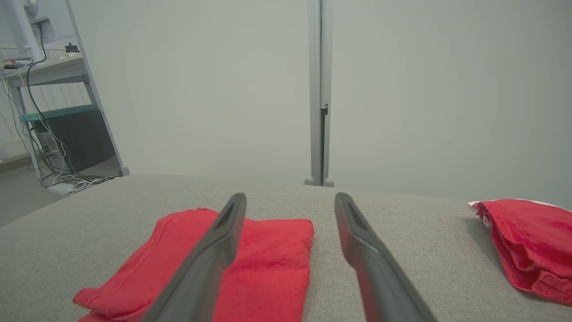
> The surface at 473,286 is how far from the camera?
around 0.220 m
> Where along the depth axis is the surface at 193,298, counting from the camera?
around 0.058 m
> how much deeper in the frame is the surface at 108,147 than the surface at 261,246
around 1.557 m
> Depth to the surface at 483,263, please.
around 0.247 m
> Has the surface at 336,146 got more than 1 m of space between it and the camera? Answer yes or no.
no
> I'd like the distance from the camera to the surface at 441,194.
around 0.697 m
